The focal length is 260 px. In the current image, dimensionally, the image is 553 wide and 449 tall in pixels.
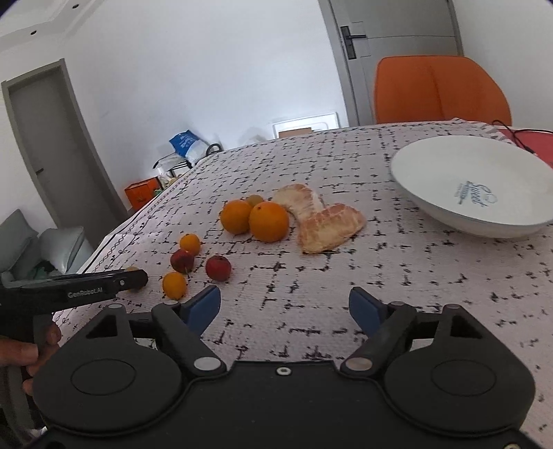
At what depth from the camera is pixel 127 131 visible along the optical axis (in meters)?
2.063

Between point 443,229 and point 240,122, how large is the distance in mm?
1857

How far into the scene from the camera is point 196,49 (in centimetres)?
150.7

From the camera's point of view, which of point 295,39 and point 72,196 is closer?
point 295,39

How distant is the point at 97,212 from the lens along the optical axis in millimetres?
2210

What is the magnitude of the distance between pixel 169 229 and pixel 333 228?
0.770ft

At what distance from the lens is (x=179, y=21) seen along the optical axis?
1372mm

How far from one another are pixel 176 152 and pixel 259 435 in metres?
2.078

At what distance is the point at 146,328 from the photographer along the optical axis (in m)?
0.078

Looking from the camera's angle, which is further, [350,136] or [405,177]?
[350,136]

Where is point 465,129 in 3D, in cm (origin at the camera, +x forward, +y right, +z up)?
(36.9, 33.7, 18.5)

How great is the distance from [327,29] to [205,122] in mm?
1166

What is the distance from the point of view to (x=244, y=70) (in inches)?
61.36

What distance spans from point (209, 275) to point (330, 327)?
0.390ft

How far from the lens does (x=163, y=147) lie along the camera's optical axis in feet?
6.896

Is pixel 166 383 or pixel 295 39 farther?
pixel 295 39

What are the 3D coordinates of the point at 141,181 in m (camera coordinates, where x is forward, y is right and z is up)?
(2.391, -1.505, 0.490)

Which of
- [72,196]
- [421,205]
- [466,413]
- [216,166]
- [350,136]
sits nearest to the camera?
[466,413]

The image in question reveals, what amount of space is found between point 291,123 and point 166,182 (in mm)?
1188

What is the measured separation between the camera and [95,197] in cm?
217.5

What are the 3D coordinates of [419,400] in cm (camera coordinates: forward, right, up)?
(4.0, 2.8, -3.6)

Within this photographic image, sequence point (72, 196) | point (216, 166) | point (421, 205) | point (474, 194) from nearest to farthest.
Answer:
point (421, 205), point (474, 194), point (216, 166), point (72, 196)

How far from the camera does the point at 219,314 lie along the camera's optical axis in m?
0.194
